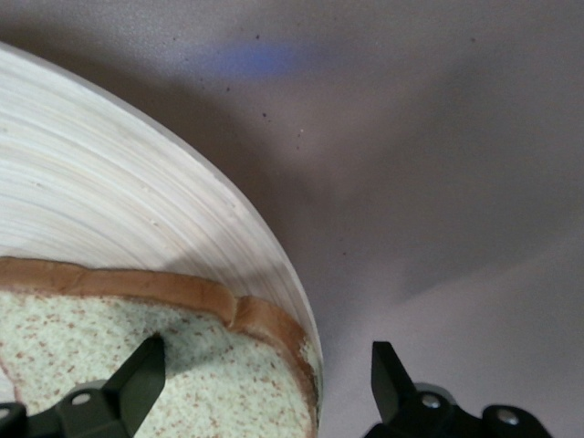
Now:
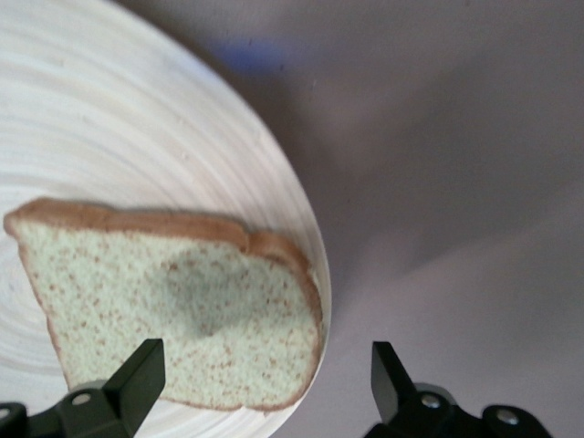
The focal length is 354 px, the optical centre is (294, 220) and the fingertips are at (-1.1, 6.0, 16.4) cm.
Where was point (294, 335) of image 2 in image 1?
[285, 416]
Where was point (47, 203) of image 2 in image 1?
[11, 263]
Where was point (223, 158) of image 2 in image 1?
[196, 227]
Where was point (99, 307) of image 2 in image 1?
[75, 374]
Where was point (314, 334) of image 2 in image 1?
[307, 419]
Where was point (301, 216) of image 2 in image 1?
[286, 286]
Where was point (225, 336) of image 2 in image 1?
[211, 408]
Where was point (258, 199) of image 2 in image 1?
[238, 268]
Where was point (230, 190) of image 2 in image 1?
[206, 258]
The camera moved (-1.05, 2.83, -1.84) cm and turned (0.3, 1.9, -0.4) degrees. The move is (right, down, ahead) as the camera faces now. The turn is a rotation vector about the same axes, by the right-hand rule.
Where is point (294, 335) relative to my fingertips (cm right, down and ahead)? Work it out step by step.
Match in image 1: (285, 416)
Lens distortion: small
With the camera's turn undone = (285, 416) rotated by (-0.3, -1.9, 0.4) degrees = (272, 419)
Parallax in y = 419 - 335 = 84 px
Pixels from centre = 419 - 220 = 199 px
Depth = (focal length * move down - pixels from centre * move ahead) / parallax = (354 * 2.83 - 199 * (-1.84)) / 84 = (1001.82 - (-366.16)) / 84 = 1367.98 / 84 = 16.3 cm
Right of the camera = (x - centre x) * depth / focal length = (294 - 294) * 16.3 / 354 = 0.0 cm
Down from the camera = (y - centre y) * depth / focal length = (335 - 220) * 16.3 / 354 = 5.3 cm
Offset = (right, down, depth) - fingertips = (0.0, 5.3, 16.3) - (-1.1, 6.0, 16.4) = (1.1, -0.7, -0.1) cm
Between the fingers? yes
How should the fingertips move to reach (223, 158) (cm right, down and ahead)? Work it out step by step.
Match in image 1: (196, 227)
Lens distortion: small
With the camera's turn undone = (196, 227) rotated by (-0.3, -1.9, 0.4) degrees = (183, 228)
Parallax in y = 228 - 158 = 70 px
Pixels from centre = 228 - 220 = 8 px
Depth = (focal length * move down - pixels from centre * move ahead) / parallax = (354 * 2.83 - 8 * (-1.84)) / 70 = (1001.82 - (-14.72)) / 70 = 1016.54 / 70 = 14.5 cm
Right of the camera = (x - centre x) * depth / focal length = (223 - 294) * 14.5 / 354 = -2.9 cm
Down from the camera = (y - centre y) * depth / focal length = (158 - 220) * 14.5 / 354 = -2.5 cm
Offset = (right, down, depth) - fingertips = (-2.9, -2.5, 14.5) - (-1.1, 6.0, 16.4) = (-1.8, -8.5, -1.9) cm
Between the fingers? no
